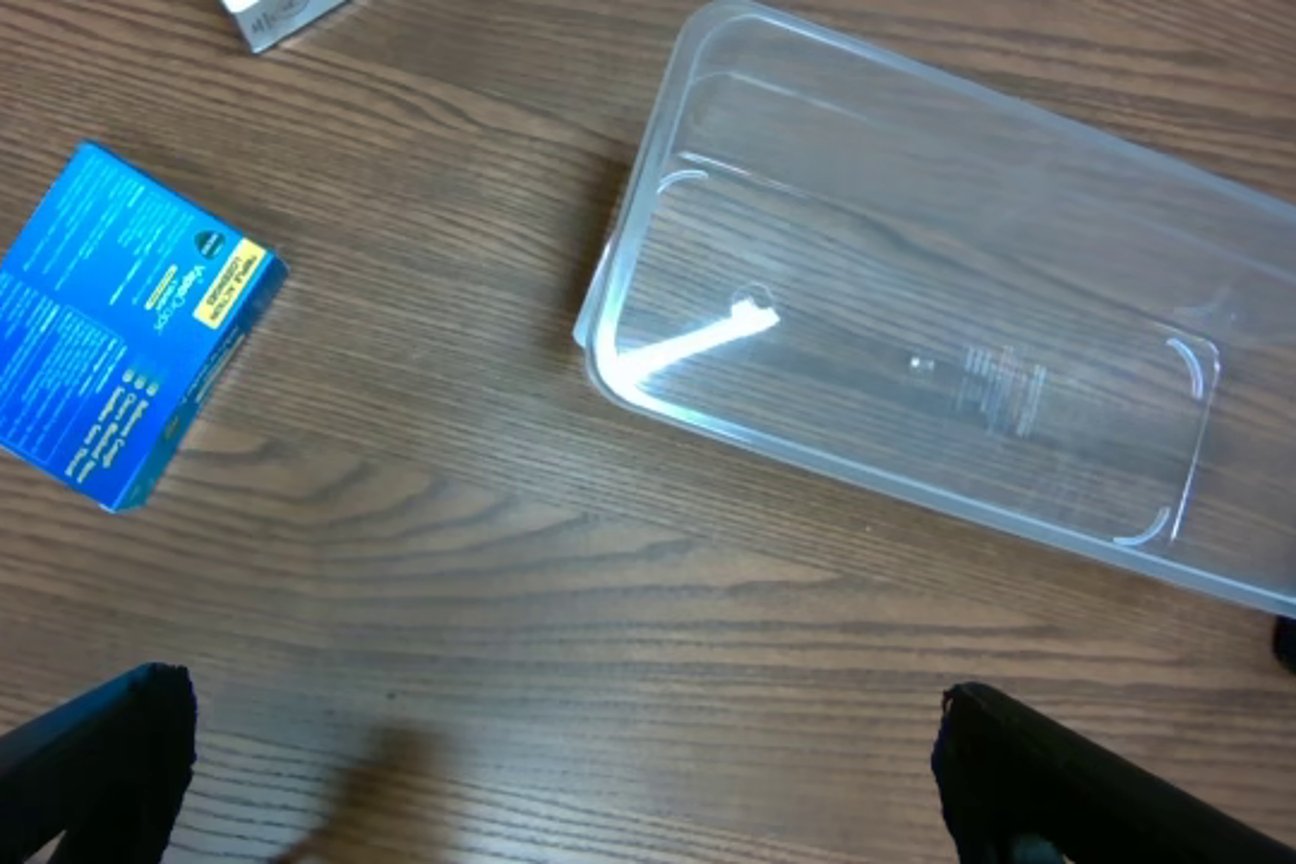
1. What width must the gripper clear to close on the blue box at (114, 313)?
Around 8.3 cm across.
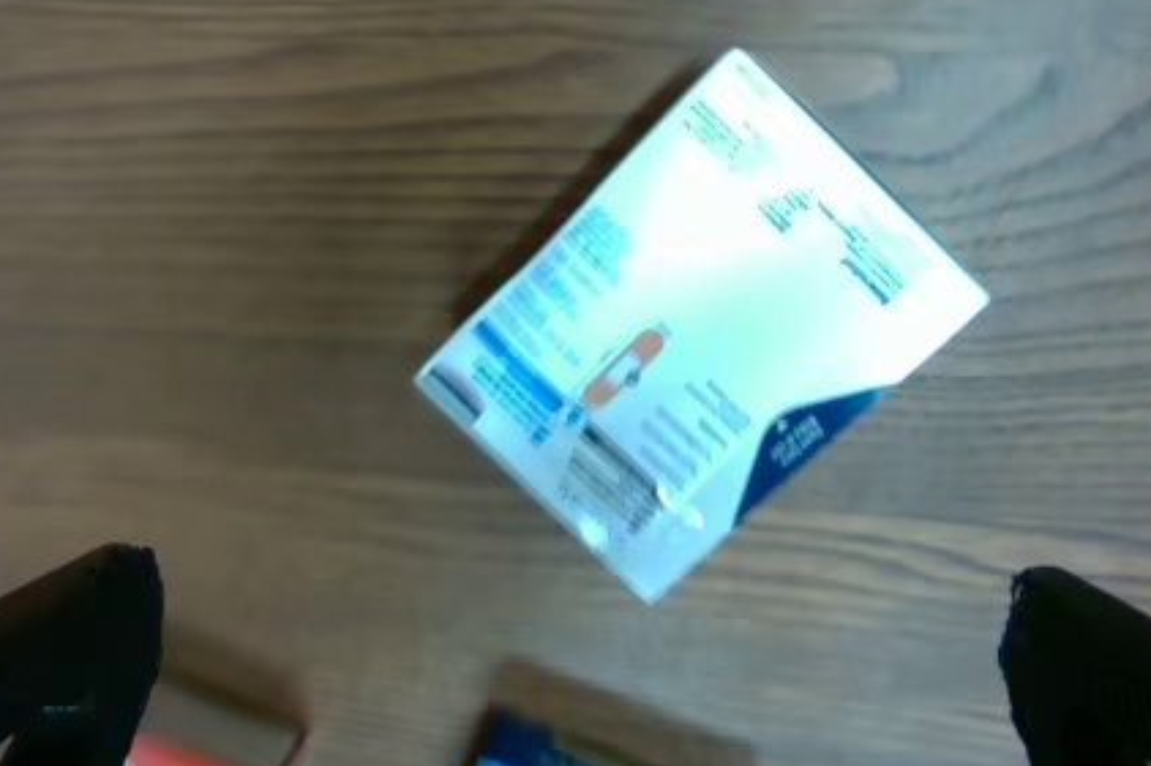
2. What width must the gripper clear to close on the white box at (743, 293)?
Around 10.8 cm across.
